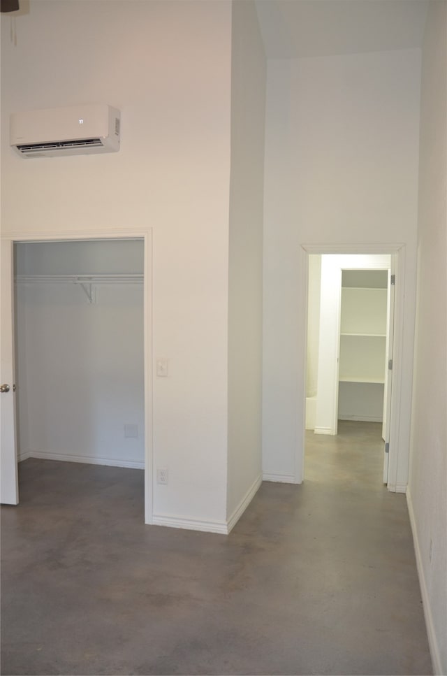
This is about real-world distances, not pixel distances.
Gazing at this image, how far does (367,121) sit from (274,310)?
68.7 inches

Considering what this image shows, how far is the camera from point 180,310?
353 centimetres

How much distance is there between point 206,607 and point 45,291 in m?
3.39

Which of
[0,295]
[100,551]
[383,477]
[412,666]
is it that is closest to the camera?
[412,666]

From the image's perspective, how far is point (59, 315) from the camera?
5027 millimetres

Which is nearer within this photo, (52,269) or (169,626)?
(169,626)

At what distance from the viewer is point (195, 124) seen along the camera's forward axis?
3.44 meters

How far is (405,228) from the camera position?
4324 mm

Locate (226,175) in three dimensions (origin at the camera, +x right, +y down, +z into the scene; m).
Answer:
(0.02, -1.05, 3.39)

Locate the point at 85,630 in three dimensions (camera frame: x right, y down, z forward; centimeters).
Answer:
(-66, 139, 249)

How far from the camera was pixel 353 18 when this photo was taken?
3.93 metres

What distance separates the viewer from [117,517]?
3.79 meters

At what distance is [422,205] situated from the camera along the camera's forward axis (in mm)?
3963

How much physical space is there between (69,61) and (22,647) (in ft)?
11.7

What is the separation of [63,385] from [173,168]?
2.54 metres

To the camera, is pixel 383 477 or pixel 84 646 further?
pixel 383 477

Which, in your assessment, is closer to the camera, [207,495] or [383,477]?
[207,495]

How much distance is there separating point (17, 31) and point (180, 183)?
1727 millimetres

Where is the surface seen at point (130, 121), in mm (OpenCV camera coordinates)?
(-630, -1474, 3561)

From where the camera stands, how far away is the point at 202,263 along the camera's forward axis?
3457mm

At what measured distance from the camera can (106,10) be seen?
3.58 m

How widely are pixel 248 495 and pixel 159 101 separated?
117 inches

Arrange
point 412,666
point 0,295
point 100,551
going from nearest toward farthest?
point 412,666 < point 100,551 < point 0,295
